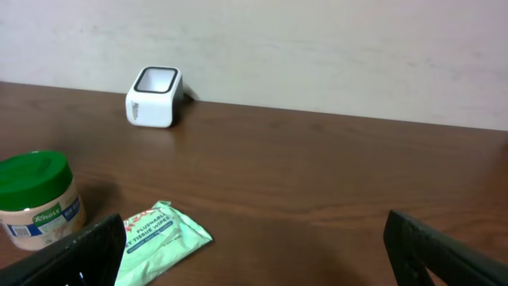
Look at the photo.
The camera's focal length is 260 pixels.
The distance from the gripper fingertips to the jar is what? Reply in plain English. Close to 23.9 centimeters.
